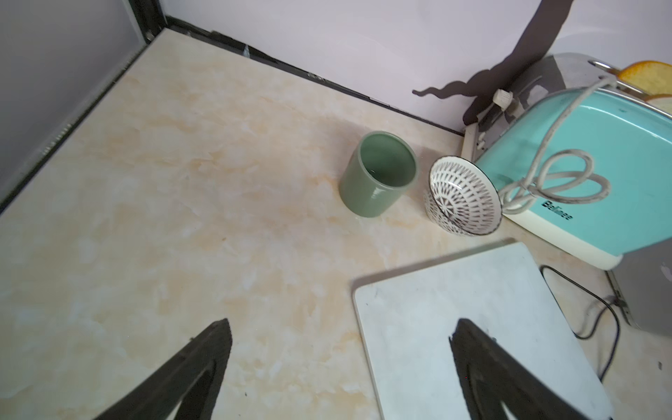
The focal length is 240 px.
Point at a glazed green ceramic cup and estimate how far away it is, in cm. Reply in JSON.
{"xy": [381, 171], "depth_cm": 32.8}
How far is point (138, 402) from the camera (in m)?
0.058
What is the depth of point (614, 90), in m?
0.259
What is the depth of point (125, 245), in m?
0.231
